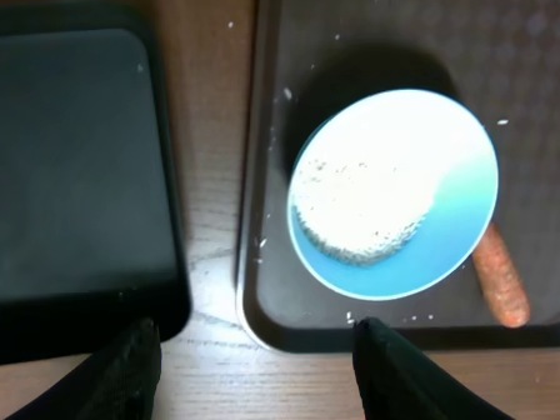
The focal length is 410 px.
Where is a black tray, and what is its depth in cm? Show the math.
Position in the image: (18, 244)
Edges: (0, 7), (21, 360)
Apparent span = √((21 - 0)² + (360 - 7)²) = 354 px
Physical span ≈ 21.2 cm
Depth = focal length · physical span / apparent span = 410 · 21.2 / 354 = 24.6 cm
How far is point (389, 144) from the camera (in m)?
0.249
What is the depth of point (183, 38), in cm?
22.7
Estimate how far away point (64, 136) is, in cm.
23.3
